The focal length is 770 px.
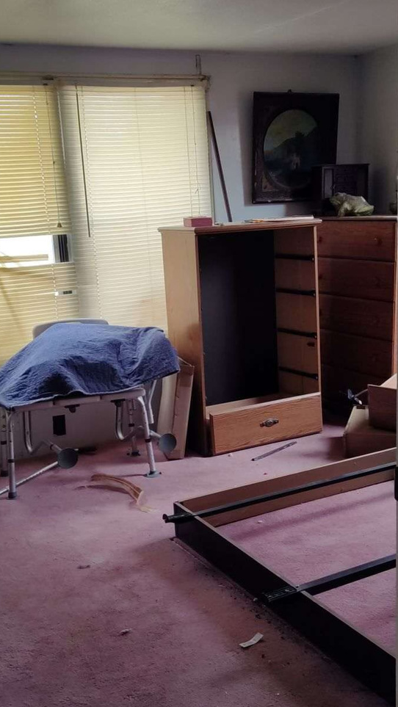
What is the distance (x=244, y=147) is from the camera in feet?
17.0

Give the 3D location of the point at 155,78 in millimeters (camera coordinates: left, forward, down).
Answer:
(264, 4791, -1668)

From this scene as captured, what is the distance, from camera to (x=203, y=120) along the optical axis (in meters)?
5.00

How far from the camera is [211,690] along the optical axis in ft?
7.21

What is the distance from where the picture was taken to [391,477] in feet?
11.8

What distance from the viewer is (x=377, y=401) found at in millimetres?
4001

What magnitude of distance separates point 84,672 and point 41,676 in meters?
0.13

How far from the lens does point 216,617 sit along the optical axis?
8.51 feet

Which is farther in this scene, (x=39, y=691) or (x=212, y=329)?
(x=212, y=329)

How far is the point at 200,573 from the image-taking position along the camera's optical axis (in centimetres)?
293

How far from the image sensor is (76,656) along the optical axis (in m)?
2.44

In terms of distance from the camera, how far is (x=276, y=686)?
219cm

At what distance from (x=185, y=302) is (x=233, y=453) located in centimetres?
92

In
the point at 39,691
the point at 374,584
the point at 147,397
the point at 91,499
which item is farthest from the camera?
the point at 147,397

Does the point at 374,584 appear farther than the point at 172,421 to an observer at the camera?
No

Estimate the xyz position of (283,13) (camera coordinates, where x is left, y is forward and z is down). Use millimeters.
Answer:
(-415, 3869, -1665)

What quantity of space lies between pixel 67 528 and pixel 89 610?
32.0 inches

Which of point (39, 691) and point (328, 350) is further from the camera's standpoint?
point (328, 350)

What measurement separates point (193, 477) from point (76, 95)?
91.8 inches

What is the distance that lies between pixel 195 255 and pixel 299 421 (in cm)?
120

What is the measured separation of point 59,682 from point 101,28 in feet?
10.4

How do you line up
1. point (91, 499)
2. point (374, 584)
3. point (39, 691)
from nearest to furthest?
point (39, 691)
point (374, 584)
point (91, 499)

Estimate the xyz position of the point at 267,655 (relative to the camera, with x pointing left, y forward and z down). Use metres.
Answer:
(-0.22, 2.35, 0.95)
